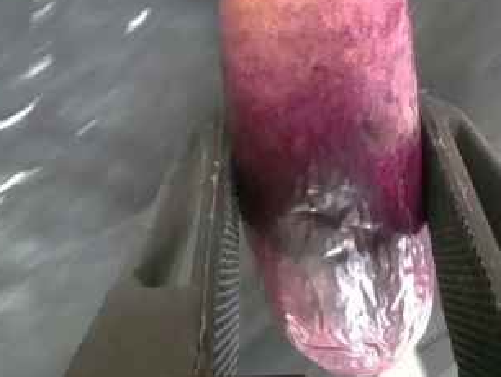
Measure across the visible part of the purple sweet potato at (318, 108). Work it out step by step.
Real span ≈ 3.4 cm
Edge pixels: (230, 115), (417, 101)
Span in pixels = √((417 - 230)² + (115 - 101)²) = 188 px
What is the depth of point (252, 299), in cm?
27.2
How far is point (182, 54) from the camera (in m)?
0.19
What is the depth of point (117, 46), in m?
0.18
